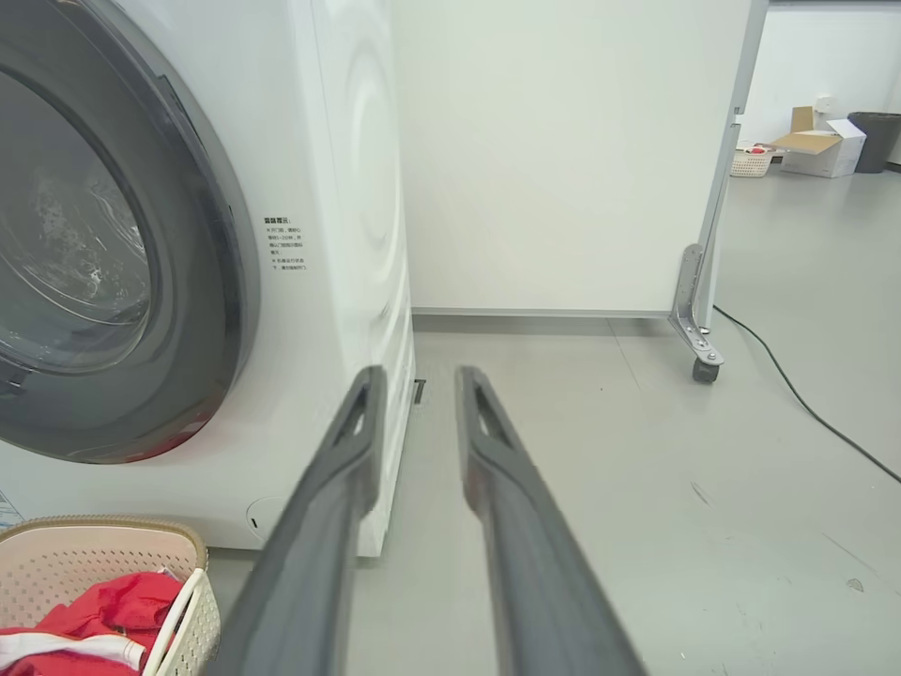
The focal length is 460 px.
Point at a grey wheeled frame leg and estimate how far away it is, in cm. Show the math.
Position in the image: (705, 372)
Edges: (682, 260), (703, 381)
Apparent span = √((703 − 682)² + (381 − 260)²) = 123 px
Actual span ≈ 26.9 cm
Depth = focal length × actual span ÷ apparent span = 460 × 26.9 ÷ 123 = 100.6 cm
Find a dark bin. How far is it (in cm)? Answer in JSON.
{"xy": [879, 146], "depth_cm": 231.9}
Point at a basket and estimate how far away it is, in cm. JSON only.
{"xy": [50, 557], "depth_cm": 56.9}
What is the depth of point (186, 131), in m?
0.325
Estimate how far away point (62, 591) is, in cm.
58.9
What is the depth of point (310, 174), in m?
0.362
